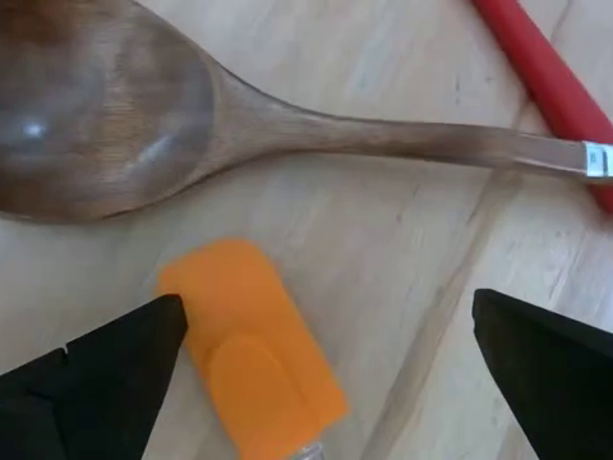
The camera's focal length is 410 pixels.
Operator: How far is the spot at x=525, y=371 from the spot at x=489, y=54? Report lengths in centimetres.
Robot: 10.1 centimetres
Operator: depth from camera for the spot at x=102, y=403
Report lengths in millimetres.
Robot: 69 millimetres
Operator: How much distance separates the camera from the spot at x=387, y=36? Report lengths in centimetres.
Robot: 12.5 centimetres
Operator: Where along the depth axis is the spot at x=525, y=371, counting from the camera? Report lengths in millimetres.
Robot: 88 millimetres
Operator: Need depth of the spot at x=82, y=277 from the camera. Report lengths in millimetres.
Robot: 96 millimetres
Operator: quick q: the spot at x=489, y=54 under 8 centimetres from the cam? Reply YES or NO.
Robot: NO
